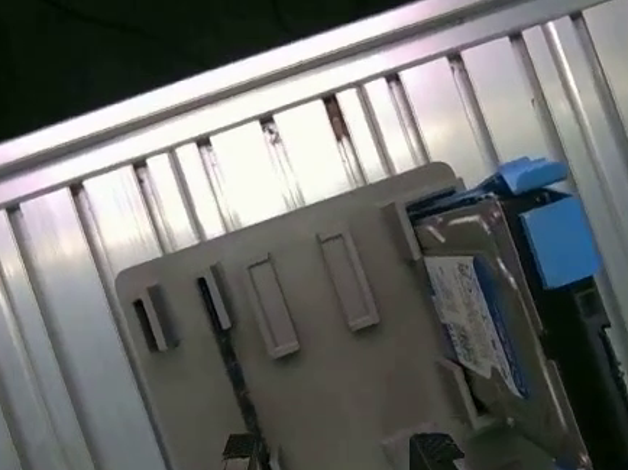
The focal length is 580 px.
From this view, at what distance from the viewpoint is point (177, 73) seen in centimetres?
117.7

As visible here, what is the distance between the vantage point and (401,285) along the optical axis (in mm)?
333

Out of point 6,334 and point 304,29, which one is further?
point 304,29

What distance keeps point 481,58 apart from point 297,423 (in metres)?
0.243

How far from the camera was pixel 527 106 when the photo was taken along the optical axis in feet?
1.150

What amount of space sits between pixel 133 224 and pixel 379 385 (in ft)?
0.564

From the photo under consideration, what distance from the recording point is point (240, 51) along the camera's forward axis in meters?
1.182

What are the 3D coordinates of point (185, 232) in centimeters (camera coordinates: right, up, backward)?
(-7.6, 0.2, -33.9)

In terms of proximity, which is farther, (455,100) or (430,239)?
(455,100)

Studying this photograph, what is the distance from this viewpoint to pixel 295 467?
1.079ft

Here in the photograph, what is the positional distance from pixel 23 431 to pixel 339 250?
0.701 ft

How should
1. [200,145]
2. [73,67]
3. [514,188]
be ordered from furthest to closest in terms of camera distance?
1. [73,67]
2. [200,145]
3. [514,188]

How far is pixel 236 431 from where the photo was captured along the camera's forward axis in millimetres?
326

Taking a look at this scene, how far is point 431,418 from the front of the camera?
33.2 centimetres

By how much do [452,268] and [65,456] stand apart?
0.815 feet

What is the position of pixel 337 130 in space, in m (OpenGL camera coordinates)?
(0.014, 0.063, -0.349)

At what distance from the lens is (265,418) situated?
0.329m

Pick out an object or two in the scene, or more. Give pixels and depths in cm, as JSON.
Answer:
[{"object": "grey holder", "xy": [316, 347], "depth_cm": 33.0}]
